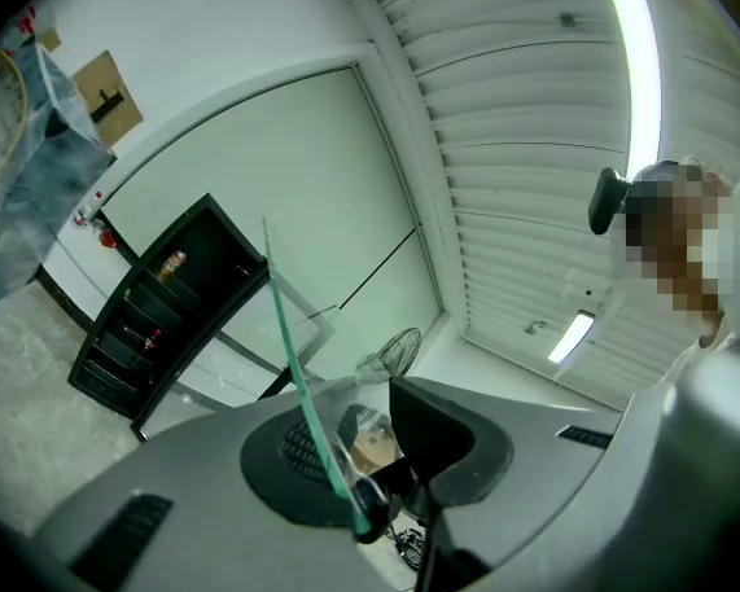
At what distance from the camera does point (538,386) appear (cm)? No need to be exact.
260 cm
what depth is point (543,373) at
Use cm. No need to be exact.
254 cm
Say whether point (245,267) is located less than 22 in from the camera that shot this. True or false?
false
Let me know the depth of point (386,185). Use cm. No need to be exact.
167 cm
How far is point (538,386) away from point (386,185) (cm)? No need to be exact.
390 cm
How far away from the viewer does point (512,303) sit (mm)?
2381 mm
